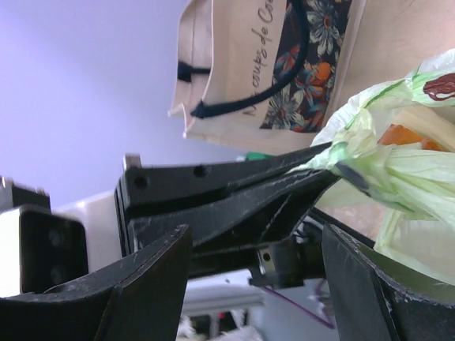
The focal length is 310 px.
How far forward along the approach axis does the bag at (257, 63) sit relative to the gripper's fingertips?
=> 0.315 m
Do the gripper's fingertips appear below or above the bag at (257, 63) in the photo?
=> below
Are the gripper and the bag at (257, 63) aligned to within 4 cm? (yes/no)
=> no
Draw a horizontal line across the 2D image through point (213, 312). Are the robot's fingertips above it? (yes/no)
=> yes
